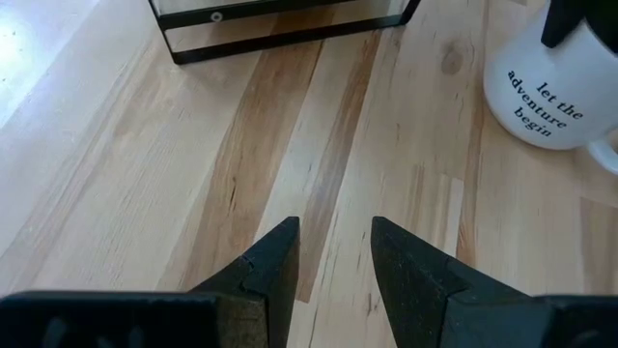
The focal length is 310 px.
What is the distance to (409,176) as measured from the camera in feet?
0.741

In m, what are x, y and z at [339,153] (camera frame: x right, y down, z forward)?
(0.020, -0.017, 0.225)

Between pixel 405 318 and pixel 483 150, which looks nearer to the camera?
pixel 405 318

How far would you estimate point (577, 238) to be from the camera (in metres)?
0.226

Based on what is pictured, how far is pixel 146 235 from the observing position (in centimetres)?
18.9

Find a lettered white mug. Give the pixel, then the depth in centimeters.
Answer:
(546,92), 20.4 centimeters

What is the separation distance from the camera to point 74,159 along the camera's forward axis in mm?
199

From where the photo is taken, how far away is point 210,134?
0.217m

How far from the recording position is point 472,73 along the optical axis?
0.267 meters

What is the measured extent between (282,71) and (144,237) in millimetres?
153

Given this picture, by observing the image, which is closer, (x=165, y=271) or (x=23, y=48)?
(x=165, y=271)

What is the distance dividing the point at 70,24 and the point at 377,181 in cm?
25.7

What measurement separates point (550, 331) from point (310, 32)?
0.851ft

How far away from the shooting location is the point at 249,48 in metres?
0.245

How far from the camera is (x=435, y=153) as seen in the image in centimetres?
23.5

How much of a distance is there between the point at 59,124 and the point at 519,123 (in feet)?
1.059

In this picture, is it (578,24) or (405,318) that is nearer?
(405,318)

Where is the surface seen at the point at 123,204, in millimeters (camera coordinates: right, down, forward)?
(-117, 17, 194)
